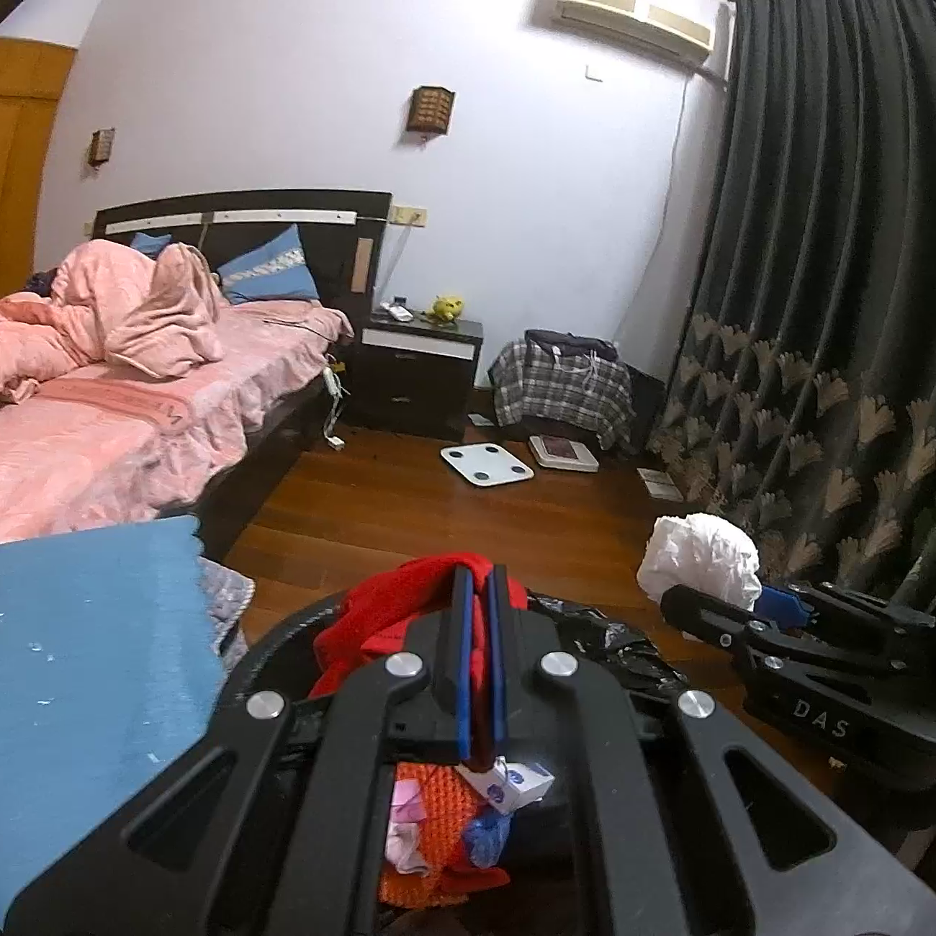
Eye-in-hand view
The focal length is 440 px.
Q1. narrower than 31 cm, the nightstand?
A1. no

Q2. Find the depth of the nightstand.
A2. approx. 176.3 cm

Q3. Give the depth of the white box at 513,785 relative to the camera.
A3. approx. 28.8 cm

